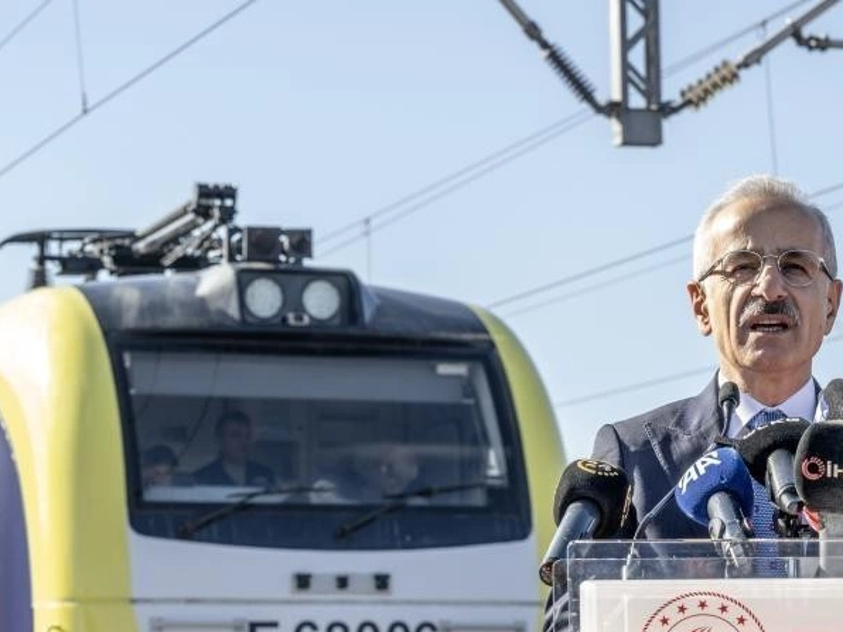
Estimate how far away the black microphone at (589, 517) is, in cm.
283.6
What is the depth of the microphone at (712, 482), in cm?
277.5
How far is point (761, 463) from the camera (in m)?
2.641
